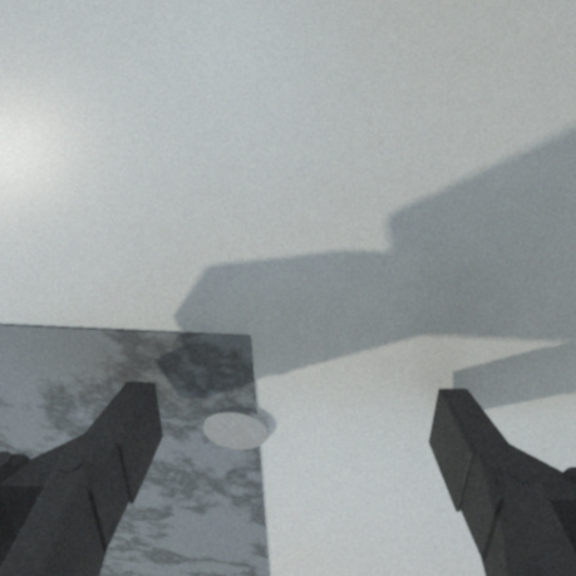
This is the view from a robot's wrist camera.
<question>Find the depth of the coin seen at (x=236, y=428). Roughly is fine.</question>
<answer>Roughly 128 mm from the viewpoint.</answer>
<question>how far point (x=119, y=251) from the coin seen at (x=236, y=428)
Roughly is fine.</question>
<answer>Somewhere around 70 mm.</answer>
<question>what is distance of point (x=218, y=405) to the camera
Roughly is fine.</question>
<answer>Somewhere near 125 mm.</answer>
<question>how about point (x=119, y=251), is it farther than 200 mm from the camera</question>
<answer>no</answer>
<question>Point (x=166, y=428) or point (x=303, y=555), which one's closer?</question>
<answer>Point (x=166, y=428) is closer to the camera.</answer>
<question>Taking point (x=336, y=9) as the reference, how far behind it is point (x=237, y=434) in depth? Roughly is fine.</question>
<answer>About 72 mm.</answer>
